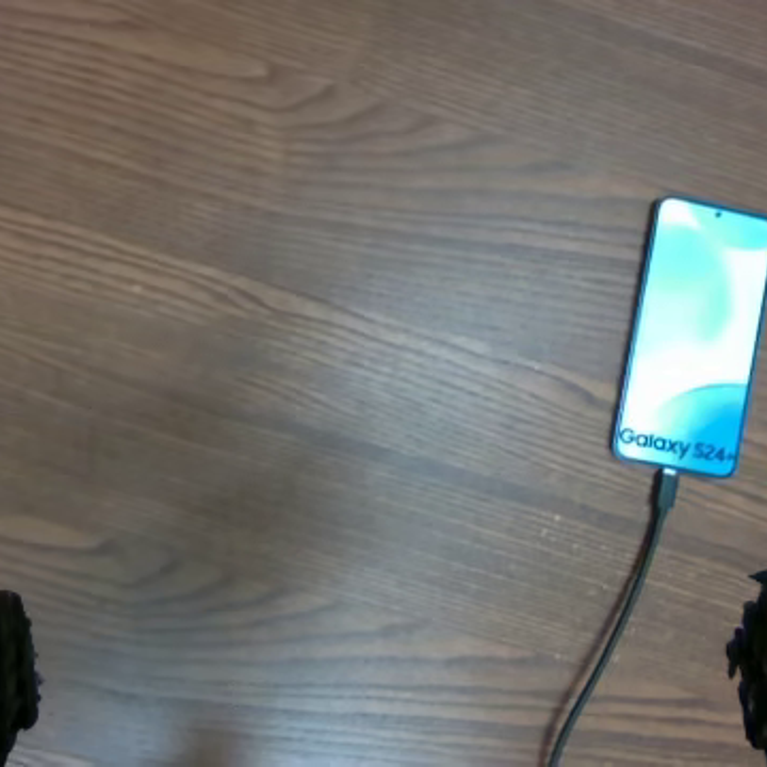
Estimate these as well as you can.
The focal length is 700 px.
### please estimate depth for the phone at 712,241
A: 40.4 cm B: 67.2 cm
A: 40.4 cm

### Which way should I jog the tool to line it up with the phone at 712,241, left or right?
A: left B: right
B: right

